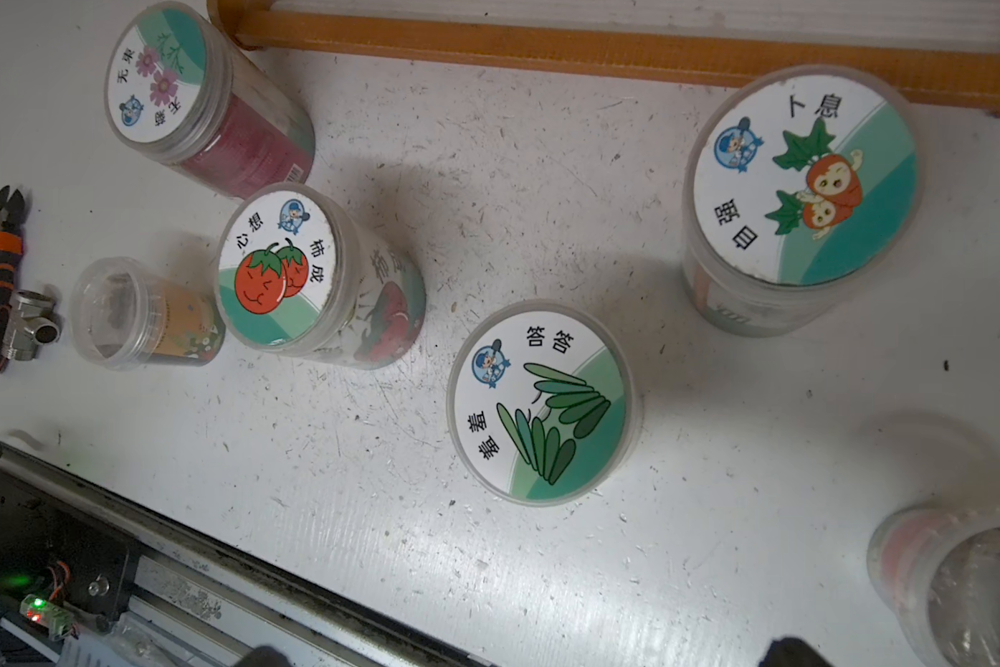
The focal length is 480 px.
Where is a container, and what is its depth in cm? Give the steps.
Location: (198, 110)
Edge pixels: (162, 163), (251, 63)
Apparent size = √((251 - 162)² + (163 - 63)²) = 134 px
Actual size ≈ 7.9 cm
Depth = focal length × actual size / apparent size = 480 × 7.9 / 134 = 28.3 cm
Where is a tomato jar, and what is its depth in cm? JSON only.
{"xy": [322, 295], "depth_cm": 23.9}
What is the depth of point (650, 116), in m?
0.285
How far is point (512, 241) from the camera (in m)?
0.305
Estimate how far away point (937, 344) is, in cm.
23.9
